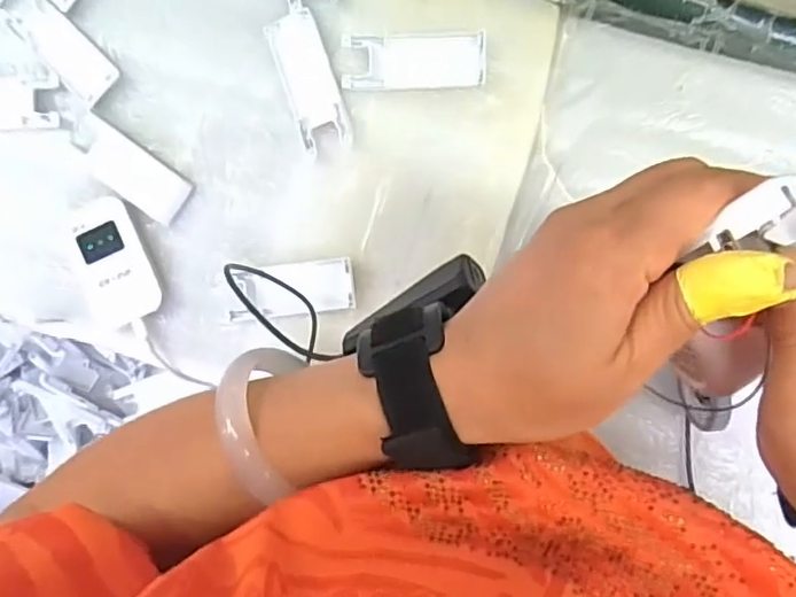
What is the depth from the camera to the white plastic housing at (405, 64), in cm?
48.1
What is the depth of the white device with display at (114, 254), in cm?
52.1
